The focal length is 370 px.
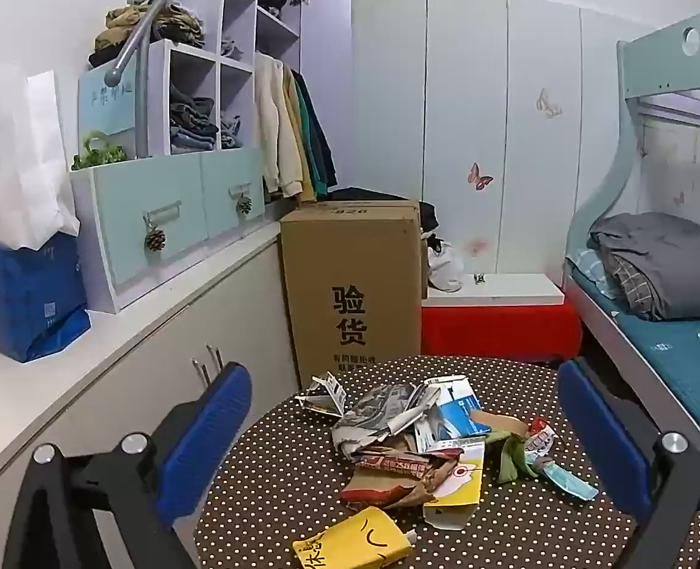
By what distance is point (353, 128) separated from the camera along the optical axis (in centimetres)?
164.7

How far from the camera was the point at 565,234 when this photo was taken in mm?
1663

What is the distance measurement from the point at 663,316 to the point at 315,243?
1.321 metres

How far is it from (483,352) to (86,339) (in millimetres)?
1516

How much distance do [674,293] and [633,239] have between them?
368 mm

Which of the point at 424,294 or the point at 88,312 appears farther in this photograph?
the point at 424,294

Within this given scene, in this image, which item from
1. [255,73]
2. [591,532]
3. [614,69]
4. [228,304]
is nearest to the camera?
[591,532]

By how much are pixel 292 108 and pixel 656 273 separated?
153.4 cm

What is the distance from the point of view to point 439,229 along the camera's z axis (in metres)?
1.795

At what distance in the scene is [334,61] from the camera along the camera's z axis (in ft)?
4.977

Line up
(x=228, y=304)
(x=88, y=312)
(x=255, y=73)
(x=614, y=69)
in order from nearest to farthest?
(x=88, y=312)
(x=228, y=304)
(x=255, y=73)
(x=614, y=69)

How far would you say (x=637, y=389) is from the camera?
3.107 feet

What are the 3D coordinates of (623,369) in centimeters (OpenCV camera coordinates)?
(97.8, 33.4, 106.2)

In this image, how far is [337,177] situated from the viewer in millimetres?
1726

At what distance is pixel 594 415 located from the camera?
0.079 metres

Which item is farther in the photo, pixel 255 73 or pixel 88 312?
pixel 255 73

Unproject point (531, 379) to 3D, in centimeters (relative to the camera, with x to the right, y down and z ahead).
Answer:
(27.7, 15.2, 51.6)

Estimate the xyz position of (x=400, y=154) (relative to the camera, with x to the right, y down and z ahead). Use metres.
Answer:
(0.233, -0.621, 1.699)

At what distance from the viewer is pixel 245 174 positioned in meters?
1.142

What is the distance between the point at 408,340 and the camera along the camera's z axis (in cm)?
126.0

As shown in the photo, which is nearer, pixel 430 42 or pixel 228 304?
pixel 228 304

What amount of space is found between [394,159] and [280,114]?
26.66 inches

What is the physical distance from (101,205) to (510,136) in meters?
1.669
